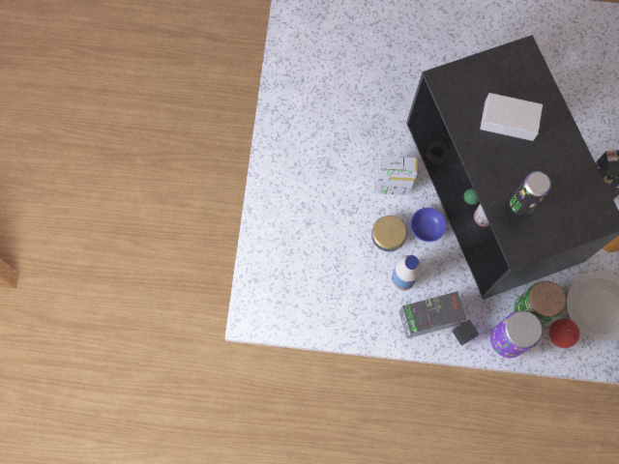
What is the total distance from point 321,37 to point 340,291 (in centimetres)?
67.9

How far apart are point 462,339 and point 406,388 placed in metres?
0.80

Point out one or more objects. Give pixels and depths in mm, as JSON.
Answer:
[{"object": "bowl", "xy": [427, 224], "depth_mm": 2165}, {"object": "plate", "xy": [596, 304], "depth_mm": 2117}]

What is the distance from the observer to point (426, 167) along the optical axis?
2207mm

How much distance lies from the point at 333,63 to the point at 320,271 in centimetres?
55.4

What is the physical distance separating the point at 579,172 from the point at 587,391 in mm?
1146

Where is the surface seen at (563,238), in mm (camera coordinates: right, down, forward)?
(535, 13, 1865)

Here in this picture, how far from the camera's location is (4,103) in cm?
305.3

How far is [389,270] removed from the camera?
7.005ft

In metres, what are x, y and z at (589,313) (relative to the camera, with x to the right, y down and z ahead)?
(0.668, 0.195, 2.110)

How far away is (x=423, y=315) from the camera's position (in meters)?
2.03

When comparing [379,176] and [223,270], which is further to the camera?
[223,270]

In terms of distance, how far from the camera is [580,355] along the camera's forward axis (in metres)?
2.09

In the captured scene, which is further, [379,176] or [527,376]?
[527,376]

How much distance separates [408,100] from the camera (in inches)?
89.07

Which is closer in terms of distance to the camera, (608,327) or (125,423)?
(608,327)

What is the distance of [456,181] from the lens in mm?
2194

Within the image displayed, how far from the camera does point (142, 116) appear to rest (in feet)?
10.01
